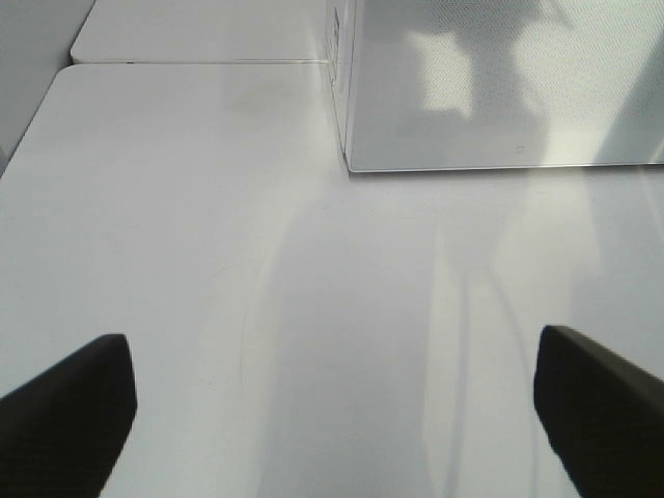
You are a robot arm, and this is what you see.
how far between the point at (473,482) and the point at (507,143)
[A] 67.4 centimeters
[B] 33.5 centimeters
B
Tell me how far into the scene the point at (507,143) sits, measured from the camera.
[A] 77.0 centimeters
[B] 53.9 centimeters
B
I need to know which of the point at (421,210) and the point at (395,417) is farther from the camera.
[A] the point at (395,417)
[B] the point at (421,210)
B
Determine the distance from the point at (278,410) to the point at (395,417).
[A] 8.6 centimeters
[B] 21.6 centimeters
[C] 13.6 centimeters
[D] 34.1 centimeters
A
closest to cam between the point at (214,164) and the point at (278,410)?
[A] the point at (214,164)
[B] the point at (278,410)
B
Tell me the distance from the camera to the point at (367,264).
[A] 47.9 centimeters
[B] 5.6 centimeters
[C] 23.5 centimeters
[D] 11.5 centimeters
A
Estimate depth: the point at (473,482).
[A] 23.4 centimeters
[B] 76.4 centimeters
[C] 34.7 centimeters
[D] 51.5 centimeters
C
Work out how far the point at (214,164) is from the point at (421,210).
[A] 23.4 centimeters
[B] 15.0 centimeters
A
